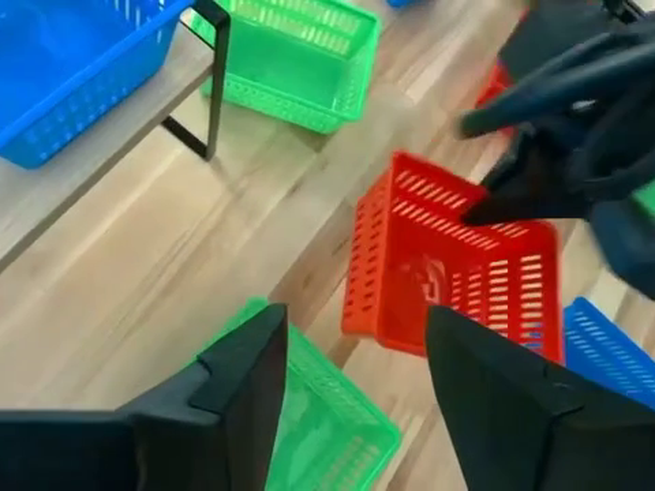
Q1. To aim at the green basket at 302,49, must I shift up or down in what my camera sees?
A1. Up.

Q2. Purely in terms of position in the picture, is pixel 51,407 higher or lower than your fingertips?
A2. Lower.

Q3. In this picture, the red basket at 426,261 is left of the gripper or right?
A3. Right.

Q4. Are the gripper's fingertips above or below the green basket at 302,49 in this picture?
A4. Below.

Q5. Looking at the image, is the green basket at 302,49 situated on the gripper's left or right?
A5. Left.

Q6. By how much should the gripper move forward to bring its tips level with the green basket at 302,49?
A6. 37.9 centimeters.

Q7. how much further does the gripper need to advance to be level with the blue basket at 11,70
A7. 13.6 centimeters.

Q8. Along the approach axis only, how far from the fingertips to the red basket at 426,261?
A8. 21.8 centimeters.

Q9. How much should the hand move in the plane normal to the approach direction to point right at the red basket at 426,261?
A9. Right: 6.6 centimeters, then down: 6.8 centimeters.

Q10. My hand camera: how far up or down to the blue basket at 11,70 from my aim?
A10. Up: 6.5 centimeters.

